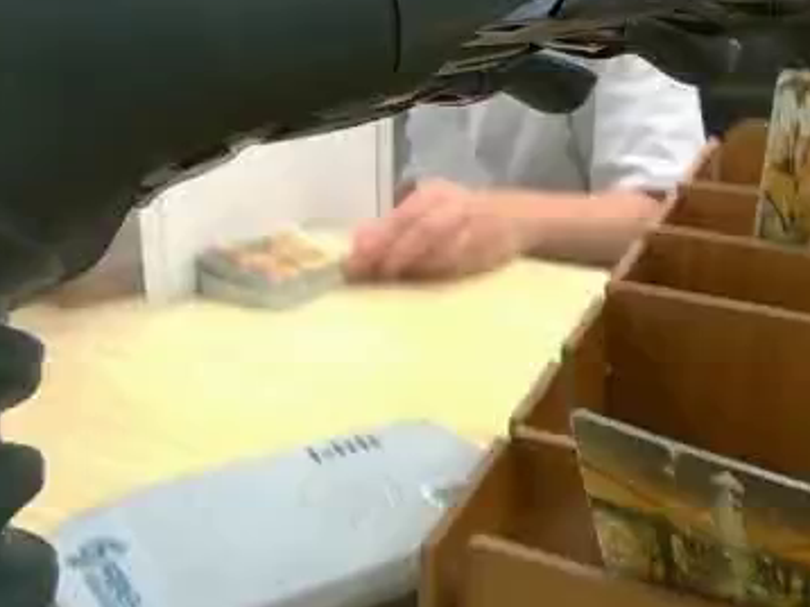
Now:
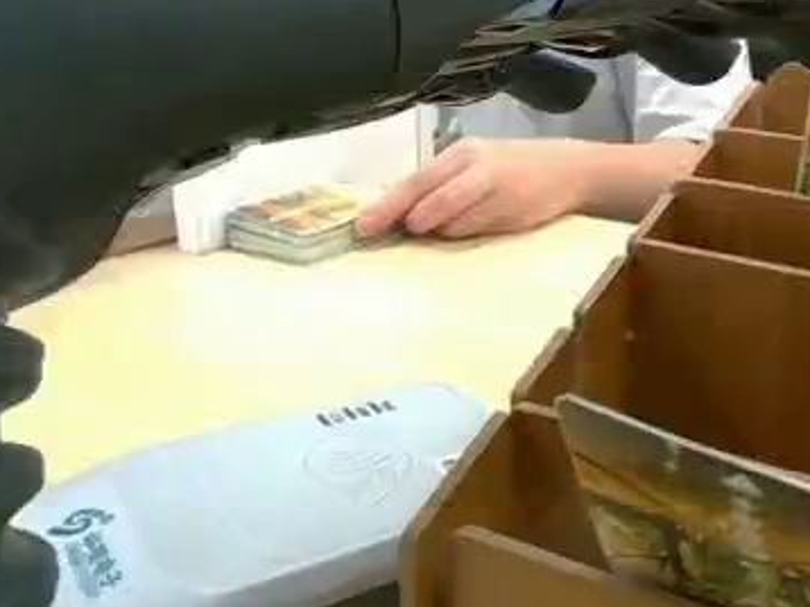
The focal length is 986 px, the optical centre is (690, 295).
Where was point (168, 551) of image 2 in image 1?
[180, 576]
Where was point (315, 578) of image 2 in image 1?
[321, 597]
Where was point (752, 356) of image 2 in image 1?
[718, 385]
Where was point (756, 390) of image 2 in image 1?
[723, 415]
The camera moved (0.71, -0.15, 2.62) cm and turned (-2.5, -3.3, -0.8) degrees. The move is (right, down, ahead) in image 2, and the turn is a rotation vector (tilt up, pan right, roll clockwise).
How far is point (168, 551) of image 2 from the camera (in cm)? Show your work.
In image 1: (180, 576)
Lens distortion: small
Corrected for the turn = (180, 576) rotated by (2.5, 3.3, 0.8) degrees = (252, 517)
Parallax in x = 252 - 168 = 84 px
Pixels from centre = 252 - 690 = -438 px
Depth = (focal length * move right - pixels from centre * move ahead) / parallax = (986 * 0.71 - (-438) * 2.62) / 84 = (700.06 - (-1147.56)) / 84 = 1847.62 / 84 = 22.0 cm
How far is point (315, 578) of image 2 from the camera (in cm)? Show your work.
In image 1: (321, 597)
Lens distortion: small
Corrected for the turn = (321, 597) rotated by (2.5, 3.3, 0.8) degrees = (385, 541)
Parallax in x = 385 - 315 = 70 px
Pixels from centre = 385 - 690 = -305 px
Depth = (focal length * move right - pixels from centre * move ahead) / parallax = (986 * 0.71 - (-305) * 2.62) / 70 = (700.06 - (-799.1)) / 70 = 1499.16 / 70 = 21.4 cm
